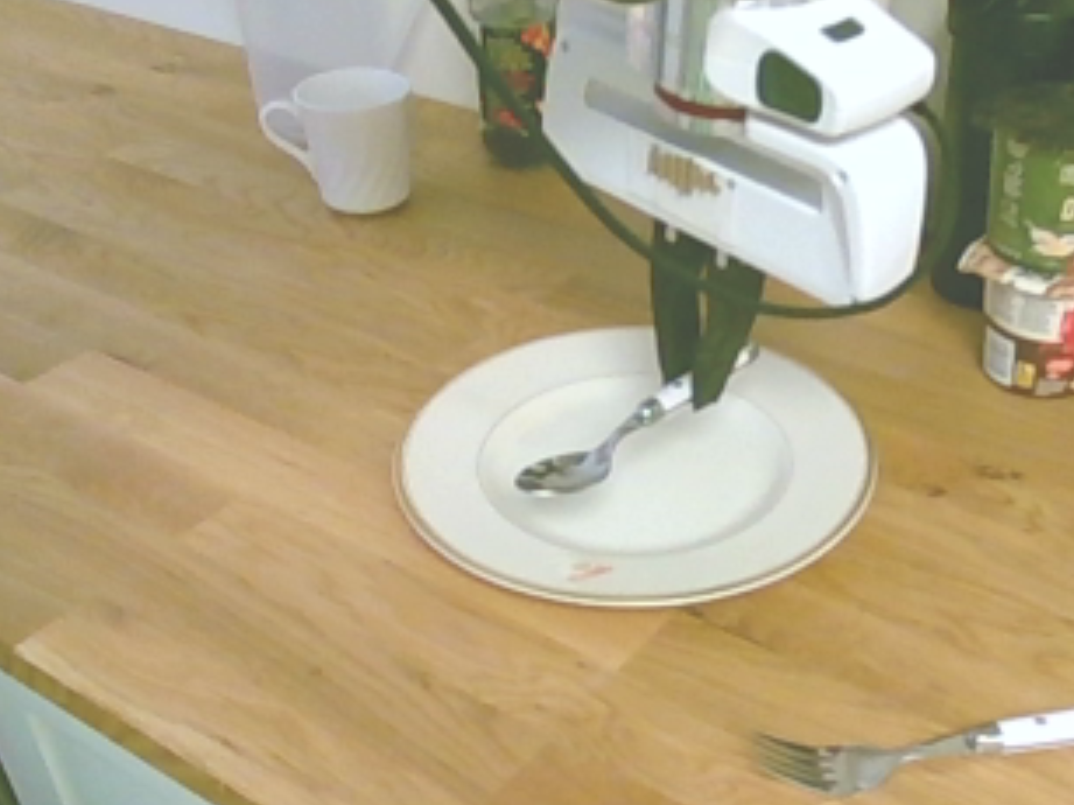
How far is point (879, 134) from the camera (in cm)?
55.4
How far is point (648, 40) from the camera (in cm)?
56.2
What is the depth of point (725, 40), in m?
0.541
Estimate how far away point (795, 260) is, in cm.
59.5
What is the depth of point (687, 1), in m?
0.540
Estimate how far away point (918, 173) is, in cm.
57.0
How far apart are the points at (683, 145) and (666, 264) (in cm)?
6.8
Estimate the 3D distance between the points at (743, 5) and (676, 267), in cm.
14.8
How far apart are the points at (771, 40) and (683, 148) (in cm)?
8.4
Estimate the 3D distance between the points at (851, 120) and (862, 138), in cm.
1.9
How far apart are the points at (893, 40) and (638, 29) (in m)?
0.104
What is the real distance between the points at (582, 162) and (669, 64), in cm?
11.1
